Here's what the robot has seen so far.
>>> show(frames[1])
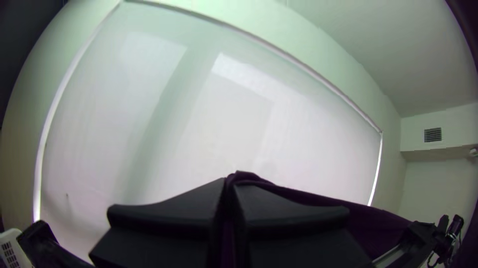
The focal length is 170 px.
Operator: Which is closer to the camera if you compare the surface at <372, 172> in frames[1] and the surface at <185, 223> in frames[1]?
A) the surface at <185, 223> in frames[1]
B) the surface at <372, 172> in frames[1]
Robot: A)
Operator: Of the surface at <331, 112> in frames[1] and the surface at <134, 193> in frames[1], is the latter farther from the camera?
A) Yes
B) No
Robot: B)
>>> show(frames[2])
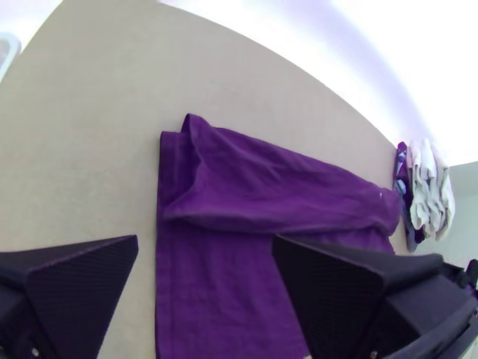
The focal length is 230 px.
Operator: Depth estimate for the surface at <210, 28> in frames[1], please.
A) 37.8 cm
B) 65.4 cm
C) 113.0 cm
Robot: B)
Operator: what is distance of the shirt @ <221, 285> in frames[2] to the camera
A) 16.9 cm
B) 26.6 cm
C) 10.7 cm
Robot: B)
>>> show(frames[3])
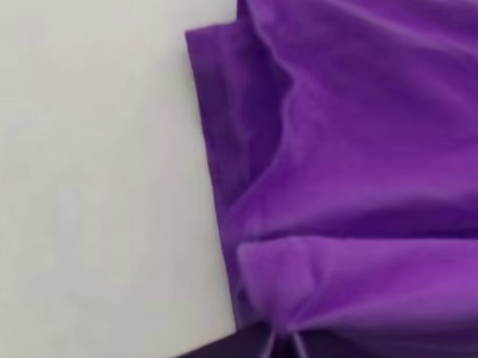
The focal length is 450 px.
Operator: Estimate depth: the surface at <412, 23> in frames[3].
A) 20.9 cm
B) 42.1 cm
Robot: A)
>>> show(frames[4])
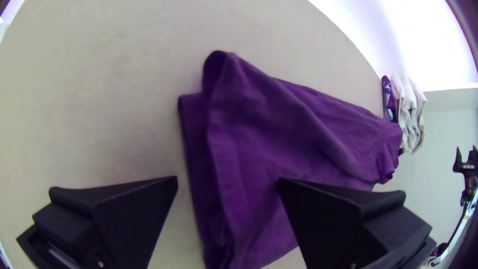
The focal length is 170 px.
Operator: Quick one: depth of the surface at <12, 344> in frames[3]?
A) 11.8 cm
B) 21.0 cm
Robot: B)
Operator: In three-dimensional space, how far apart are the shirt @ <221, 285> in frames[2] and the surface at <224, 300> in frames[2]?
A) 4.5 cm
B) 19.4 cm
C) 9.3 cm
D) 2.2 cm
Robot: D)
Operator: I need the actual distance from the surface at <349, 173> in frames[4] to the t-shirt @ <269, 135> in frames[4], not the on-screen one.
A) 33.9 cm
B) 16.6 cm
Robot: B)
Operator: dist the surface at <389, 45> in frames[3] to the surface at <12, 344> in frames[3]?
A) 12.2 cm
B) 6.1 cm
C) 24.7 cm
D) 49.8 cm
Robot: C)
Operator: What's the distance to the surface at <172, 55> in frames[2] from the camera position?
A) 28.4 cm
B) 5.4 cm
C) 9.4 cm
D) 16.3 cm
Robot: A)
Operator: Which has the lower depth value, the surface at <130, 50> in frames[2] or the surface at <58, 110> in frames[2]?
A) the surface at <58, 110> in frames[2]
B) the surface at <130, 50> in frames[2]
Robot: A)
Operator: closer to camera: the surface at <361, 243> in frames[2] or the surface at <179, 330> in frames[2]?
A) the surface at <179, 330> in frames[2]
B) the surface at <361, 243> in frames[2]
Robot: A)
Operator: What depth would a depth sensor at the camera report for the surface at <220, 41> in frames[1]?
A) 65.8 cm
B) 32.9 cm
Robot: A)
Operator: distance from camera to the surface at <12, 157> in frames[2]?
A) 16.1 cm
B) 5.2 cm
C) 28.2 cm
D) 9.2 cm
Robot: A)
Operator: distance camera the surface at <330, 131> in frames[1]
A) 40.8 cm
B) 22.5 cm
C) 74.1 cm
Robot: C)
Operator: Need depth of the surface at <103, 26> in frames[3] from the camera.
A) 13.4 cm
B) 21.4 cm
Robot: B)
